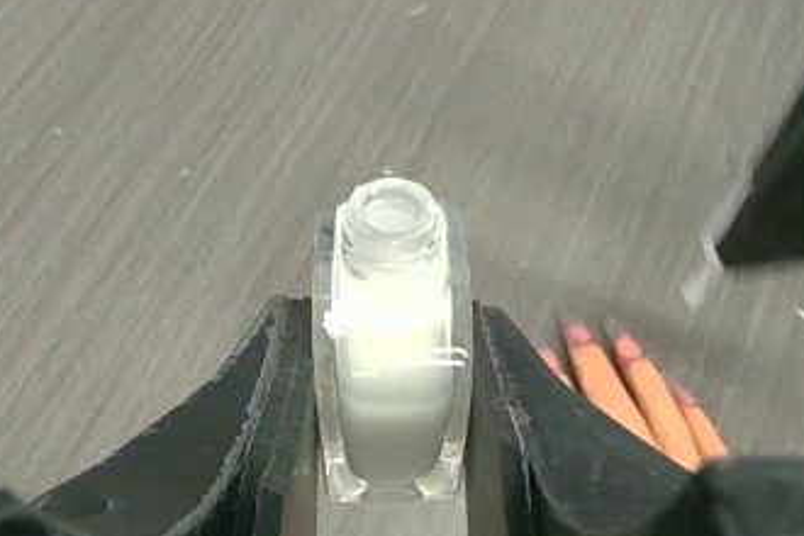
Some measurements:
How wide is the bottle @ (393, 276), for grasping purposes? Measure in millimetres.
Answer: 19 mm
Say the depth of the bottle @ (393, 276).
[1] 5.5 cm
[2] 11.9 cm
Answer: 2
